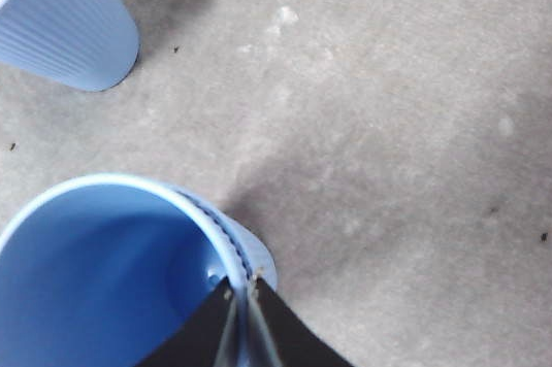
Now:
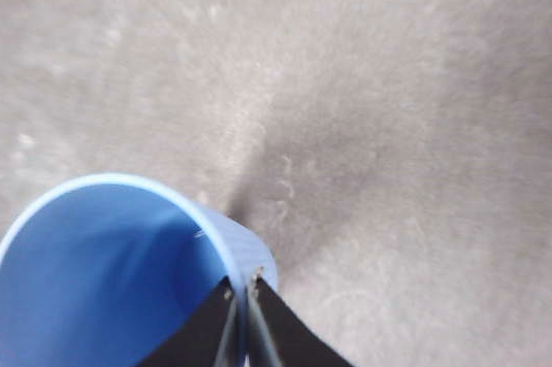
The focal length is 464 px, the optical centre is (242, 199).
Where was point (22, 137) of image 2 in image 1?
[282, 11]
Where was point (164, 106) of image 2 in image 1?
[479, 7]
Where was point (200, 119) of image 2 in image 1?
[525, 31]
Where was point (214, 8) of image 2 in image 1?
out of view
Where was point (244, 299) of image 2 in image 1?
on the gripper
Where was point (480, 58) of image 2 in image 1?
out of view
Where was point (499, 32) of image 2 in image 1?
out of view
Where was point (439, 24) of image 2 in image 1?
out of view
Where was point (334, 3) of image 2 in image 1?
out of view
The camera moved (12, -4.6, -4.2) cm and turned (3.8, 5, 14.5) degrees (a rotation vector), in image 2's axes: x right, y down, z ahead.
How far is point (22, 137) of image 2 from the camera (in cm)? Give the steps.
Match in image 1: (282, 11)
Lens distortion: small
Corrected for the turn = (282, 11) rotated by (-3.8, -5, -14.5) degrees = (198, 47)
Disparity in x = 198 − 22 = 176 px
Pixels from centre = 198 − 242 = -44 px
Depth = (focal length × move right − pixels from centre × move ahead) / disparity = (464 × 12 − (-44) × (-4.2)) / 176 = (5568 − 184.8) / 176 = 5383.2 / 176 = 30.6 cm
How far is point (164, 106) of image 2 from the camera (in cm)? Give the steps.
Match in image 1: (479, 7)
Lens distortion: small
Corrected for the turn = (479, 7) rotated by (-3.8, -5, -14.5) degrees = (377, 3)
Disparity in x = 377 − 164 = 213 px
Pixels from centre = 377 − 242 = 135 px
Depth = (focal length × move right − pixels from centre × move ahead) / disparity = (464 × 12 − 135 × (-4.2)) / 213 = (5568 − (-567)) / 213 = 6135 / 213 = 28.8 cm
